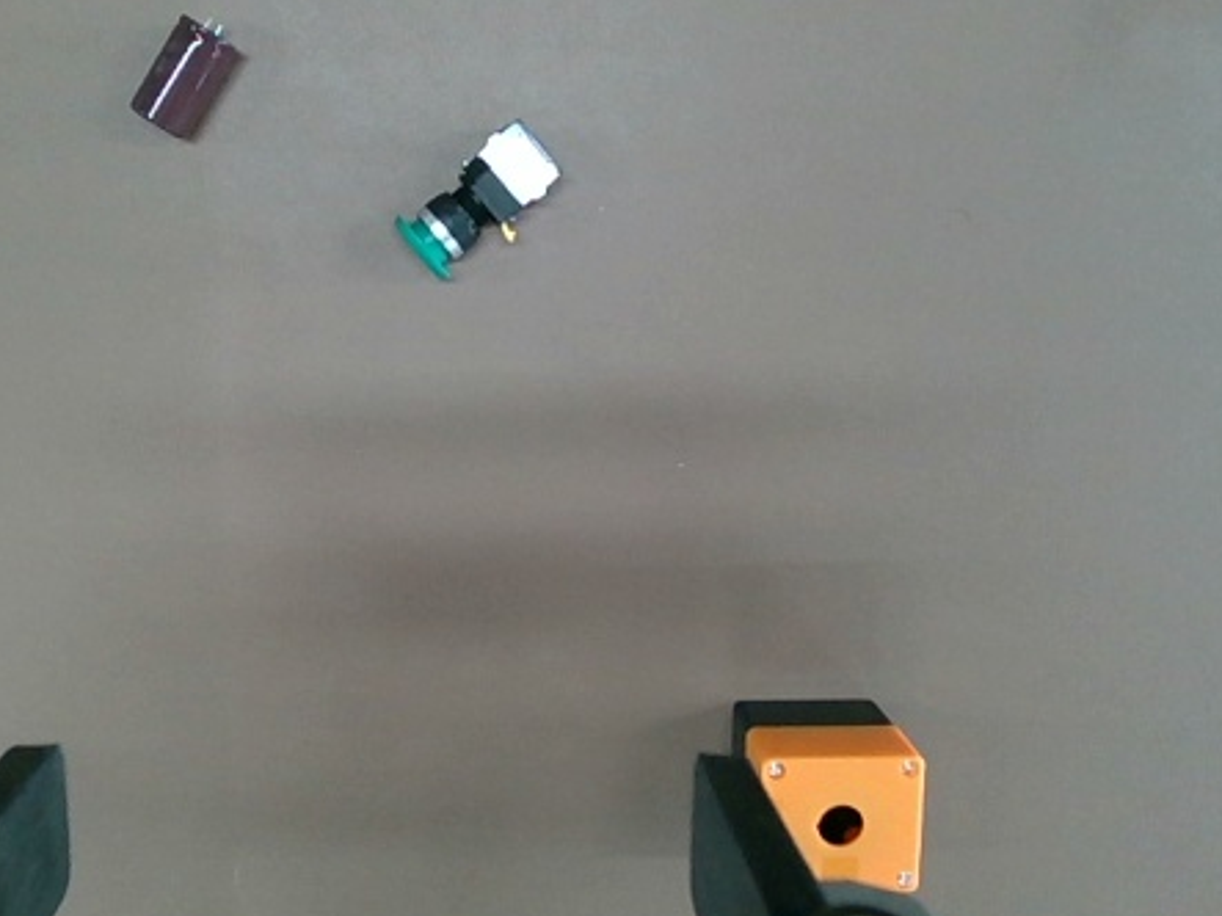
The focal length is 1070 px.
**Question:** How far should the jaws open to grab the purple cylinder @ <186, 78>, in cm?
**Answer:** 3.4

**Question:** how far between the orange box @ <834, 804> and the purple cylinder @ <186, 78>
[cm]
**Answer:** 46.3

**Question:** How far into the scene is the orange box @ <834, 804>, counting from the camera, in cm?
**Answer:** 51.0

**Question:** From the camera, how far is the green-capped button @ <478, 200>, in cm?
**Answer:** 50.6

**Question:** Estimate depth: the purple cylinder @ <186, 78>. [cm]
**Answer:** 50.1

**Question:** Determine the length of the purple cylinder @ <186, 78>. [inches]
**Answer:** 2.1

